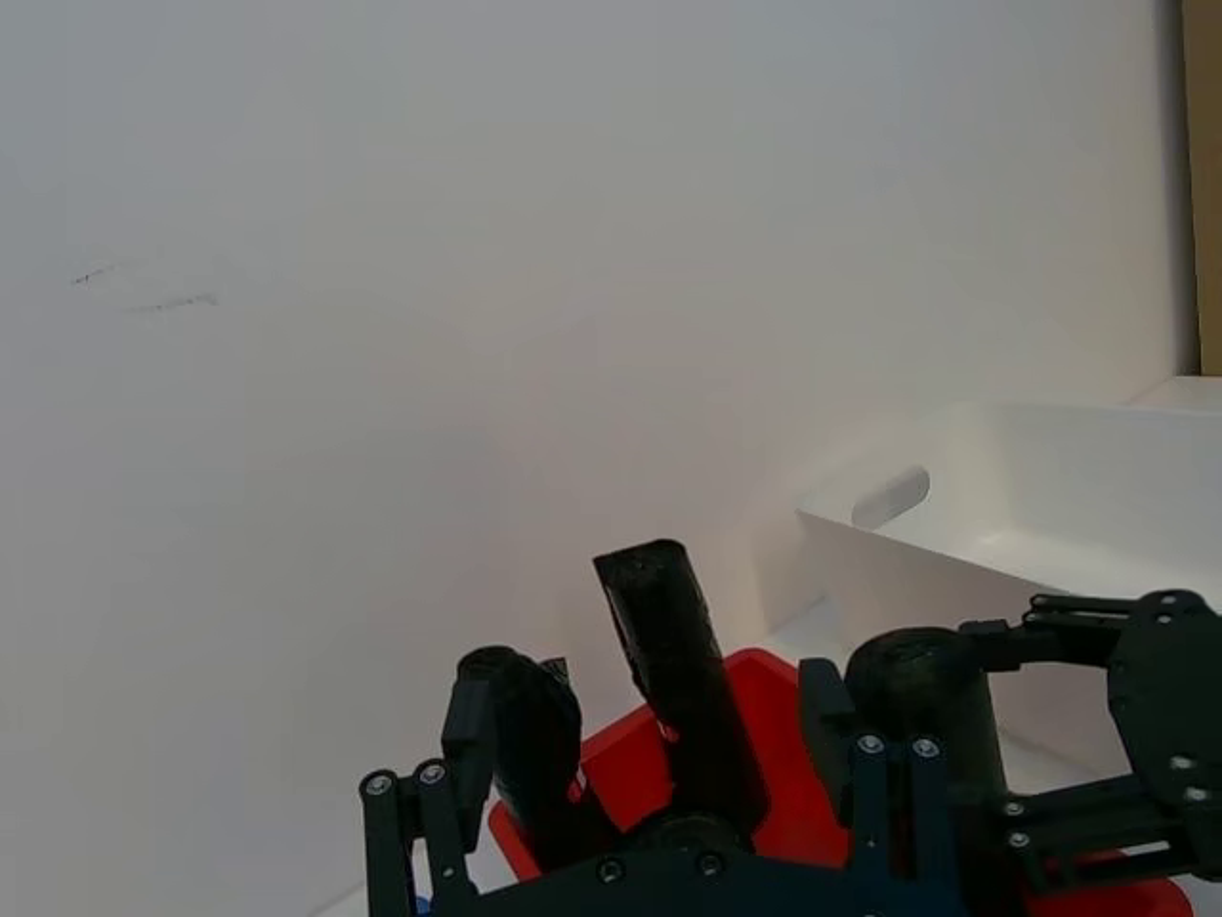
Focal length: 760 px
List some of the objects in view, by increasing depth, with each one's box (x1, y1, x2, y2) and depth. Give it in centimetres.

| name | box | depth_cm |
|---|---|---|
| red plastic bin | [489, 650, 1193, 917] | 40.3 |
| white plastic box | [800, 405, 1222, 774] | 57.5 |

